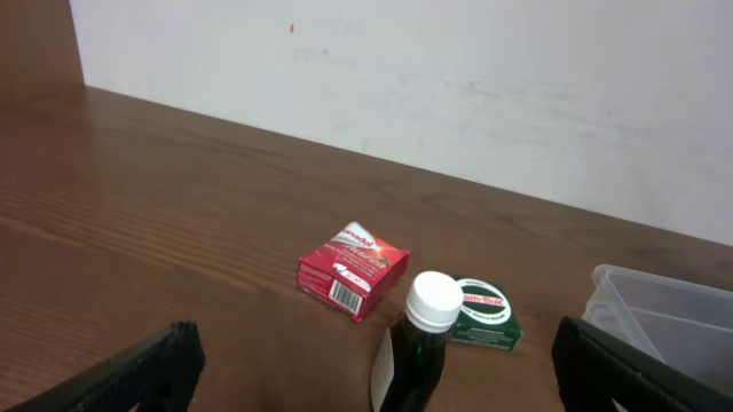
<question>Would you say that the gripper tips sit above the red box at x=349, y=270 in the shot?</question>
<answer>No.</answer>
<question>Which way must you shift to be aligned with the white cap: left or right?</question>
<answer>Right.</answer>
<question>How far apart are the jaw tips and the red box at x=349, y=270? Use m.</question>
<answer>0.224 m.</answer>
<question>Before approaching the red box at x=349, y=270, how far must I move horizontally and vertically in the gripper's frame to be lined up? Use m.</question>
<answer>0.017 m to the left / 0.117 m down.</answer>
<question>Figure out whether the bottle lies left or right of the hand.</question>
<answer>Right.</answer>
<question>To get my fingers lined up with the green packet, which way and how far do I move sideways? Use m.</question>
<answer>0.100 m to the right.</answer>
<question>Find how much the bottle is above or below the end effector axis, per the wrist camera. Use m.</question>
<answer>0.100 m down.</answer>
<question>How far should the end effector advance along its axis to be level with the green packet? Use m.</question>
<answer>0.167 m.</answer>
